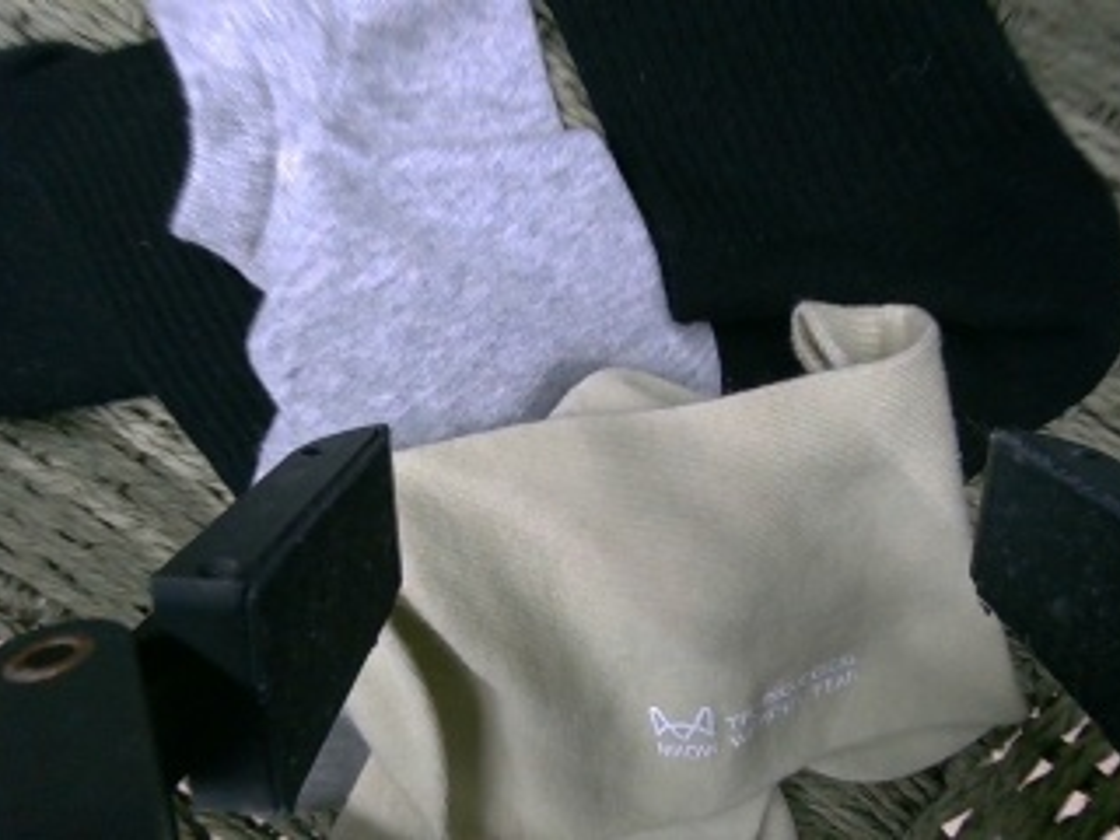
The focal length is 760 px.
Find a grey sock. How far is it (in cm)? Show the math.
Location: (425, 218)
Opposite edges: (192, 240), (609, 164)
Span in pixels = √((609 - 192)² + (240 - 164)²) = 424 px
Actual span ≈ 7.8 cm
Depth = focal length × actual span / span in pixels = 760 × 7.8 / 424 = 14.0 cm
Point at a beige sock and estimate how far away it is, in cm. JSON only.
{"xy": [687, 624], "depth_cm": 13.3}
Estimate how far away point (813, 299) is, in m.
0.14
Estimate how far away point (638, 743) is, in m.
0.14
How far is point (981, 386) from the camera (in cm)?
14.4
